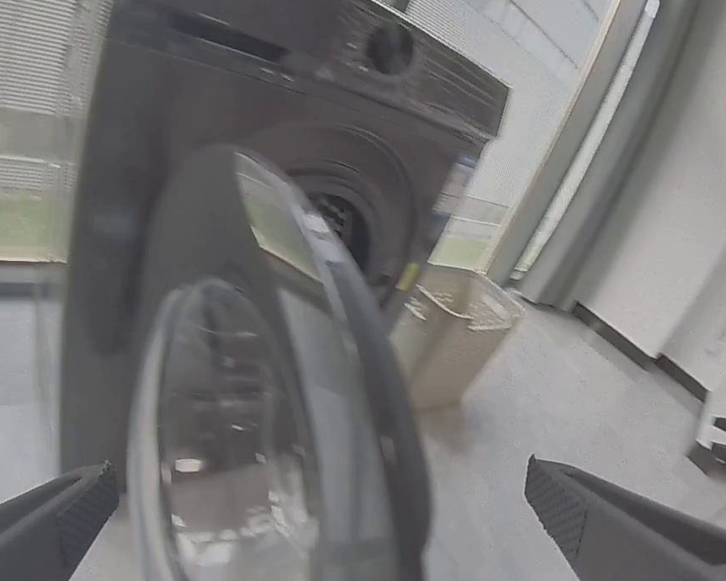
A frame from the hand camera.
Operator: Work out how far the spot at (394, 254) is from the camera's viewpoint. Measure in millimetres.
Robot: Roughly 705 mm.
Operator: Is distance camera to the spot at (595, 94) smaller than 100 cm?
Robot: No.
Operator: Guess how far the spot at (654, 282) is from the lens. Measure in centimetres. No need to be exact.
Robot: Roughly 236 cm.
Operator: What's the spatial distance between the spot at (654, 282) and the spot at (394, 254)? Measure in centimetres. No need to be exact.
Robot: Roughly 235 cm.
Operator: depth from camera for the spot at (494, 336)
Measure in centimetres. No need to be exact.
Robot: Roughly 121 cm.
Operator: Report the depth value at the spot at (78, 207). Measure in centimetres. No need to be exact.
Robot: Roughly 35 cm.
